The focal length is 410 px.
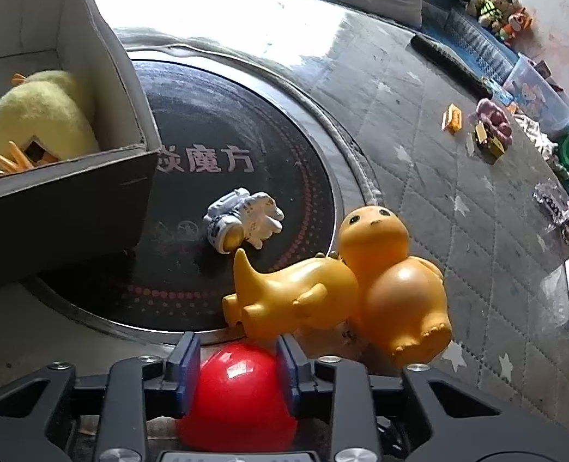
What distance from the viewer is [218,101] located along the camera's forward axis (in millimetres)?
297

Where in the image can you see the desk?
[427, 167]

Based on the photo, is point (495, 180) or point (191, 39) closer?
point (191, 39)

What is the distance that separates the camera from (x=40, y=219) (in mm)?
131

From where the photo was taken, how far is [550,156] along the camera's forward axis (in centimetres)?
137.4

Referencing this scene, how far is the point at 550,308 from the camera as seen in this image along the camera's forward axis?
33.0 cm

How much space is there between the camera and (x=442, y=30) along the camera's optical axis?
2.027 meters

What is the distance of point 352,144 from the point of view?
0.329 m

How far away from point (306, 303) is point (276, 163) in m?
0.130

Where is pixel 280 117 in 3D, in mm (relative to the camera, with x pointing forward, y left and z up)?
(316, 2, 91)

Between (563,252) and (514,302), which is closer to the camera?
(514,302)

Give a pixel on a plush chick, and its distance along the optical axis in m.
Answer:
(40, 123), 0.145 m

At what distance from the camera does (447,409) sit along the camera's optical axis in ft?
0.267

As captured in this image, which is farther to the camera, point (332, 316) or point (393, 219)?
point (393, 219)

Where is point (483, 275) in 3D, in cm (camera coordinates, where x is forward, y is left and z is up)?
(30.5, -16.5, -3.5)

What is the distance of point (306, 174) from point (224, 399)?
0.608 feet

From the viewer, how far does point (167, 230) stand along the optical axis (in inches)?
8.40

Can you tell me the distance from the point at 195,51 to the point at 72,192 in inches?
9.68

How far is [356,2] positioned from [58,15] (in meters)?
1.799
